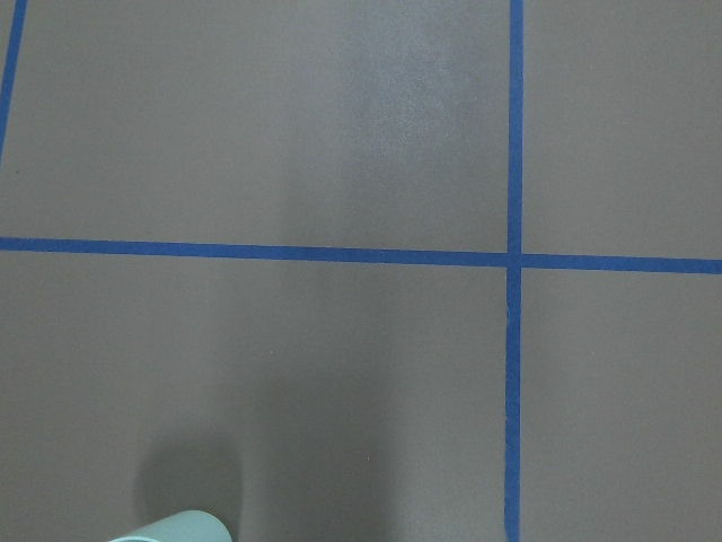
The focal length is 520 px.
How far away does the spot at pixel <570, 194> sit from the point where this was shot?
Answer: 37.8 cm
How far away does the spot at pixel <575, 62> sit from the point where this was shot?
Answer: 39.3 cm
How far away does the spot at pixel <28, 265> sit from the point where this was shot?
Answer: 39.9 cm
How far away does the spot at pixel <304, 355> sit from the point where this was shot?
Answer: 37.4 cm
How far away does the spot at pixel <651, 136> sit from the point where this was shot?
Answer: 38.0 cm
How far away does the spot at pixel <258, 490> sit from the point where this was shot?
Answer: 36.2 cm
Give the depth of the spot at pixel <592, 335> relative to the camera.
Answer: 36.2 cm
